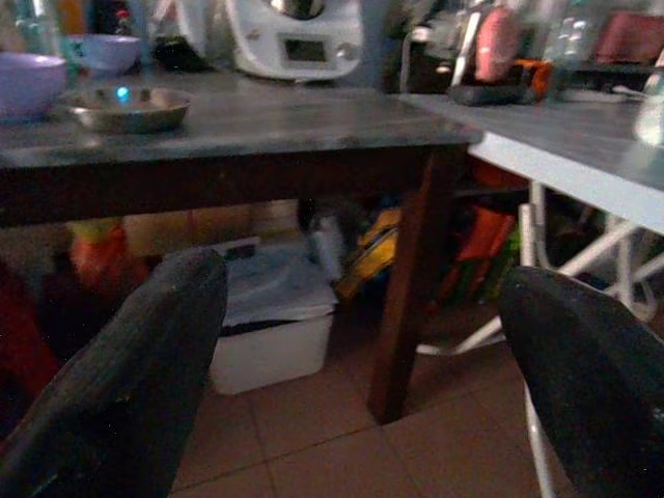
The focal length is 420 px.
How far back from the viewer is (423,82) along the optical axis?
101.9cm

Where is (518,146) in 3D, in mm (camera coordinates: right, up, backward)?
(255, 142, -593)

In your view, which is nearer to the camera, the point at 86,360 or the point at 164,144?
the point at 86,360

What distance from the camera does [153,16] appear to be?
935 millimetres

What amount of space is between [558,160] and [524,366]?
0.530m

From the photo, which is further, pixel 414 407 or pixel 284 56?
pixel 414 407

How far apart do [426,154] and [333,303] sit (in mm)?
472

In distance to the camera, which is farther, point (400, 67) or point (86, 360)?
point (400, 67)

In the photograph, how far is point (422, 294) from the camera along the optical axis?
808 mm

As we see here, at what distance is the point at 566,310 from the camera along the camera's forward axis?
0.079 metres

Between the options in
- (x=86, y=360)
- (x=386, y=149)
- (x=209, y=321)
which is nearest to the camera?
(x=86, y=360)

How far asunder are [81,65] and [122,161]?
0.505 m

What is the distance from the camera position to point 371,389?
0.983 metres

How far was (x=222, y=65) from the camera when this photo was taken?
39.82 inches

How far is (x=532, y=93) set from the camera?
88.3 centimetres

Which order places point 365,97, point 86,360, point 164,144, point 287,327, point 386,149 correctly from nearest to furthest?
point 86,360
point 164,144
point 386,149
point 365,97
point 287,327

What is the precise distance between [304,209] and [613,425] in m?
1.172

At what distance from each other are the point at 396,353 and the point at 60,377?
33.36 inches

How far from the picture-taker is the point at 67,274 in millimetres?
1028

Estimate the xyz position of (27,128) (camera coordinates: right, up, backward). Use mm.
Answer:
(-362, 140, -491)

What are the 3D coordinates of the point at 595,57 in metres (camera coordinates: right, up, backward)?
(0.685, 0.505, -1.119)

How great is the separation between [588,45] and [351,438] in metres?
1.138

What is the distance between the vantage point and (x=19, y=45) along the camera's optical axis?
64.5 centimetres
